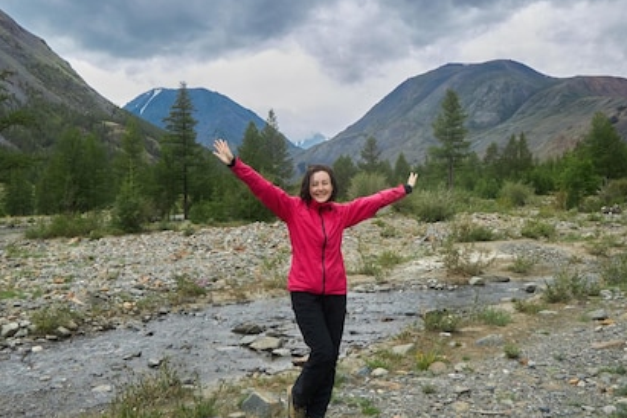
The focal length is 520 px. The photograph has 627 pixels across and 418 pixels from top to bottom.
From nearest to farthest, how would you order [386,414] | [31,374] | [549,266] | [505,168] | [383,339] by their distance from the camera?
[386,414]
[31,374]
[383,339]
[549,266]
[505,168]

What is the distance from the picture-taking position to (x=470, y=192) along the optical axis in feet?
158

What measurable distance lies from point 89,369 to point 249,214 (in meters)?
22.6

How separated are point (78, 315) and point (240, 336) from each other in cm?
351

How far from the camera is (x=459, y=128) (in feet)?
191

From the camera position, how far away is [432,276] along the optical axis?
15196mm

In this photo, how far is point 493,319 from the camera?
9.77 meters

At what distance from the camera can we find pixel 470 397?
247 inches

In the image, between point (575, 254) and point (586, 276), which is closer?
point (586, 276)

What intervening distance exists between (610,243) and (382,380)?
13865mm

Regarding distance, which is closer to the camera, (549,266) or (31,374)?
(31,374)

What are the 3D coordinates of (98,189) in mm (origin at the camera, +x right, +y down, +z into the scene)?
(-18062, -1597, 42103)

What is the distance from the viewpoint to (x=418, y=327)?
9822mm

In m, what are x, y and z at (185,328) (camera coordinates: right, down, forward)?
(-2.63, 2.45, 10.48)

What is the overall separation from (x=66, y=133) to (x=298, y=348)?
4114 centimetres

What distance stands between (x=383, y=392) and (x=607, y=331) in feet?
13.9

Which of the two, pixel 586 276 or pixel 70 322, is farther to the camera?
pixel 586 276

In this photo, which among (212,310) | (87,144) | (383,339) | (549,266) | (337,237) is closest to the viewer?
(337,237)

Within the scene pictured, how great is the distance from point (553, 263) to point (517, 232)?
644 centimetres

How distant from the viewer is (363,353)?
8578 mm

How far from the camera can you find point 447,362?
25.3 feet

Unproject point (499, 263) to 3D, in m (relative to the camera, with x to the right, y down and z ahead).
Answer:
(5.80, 1.69, 16.67)

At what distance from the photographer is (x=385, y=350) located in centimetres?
845
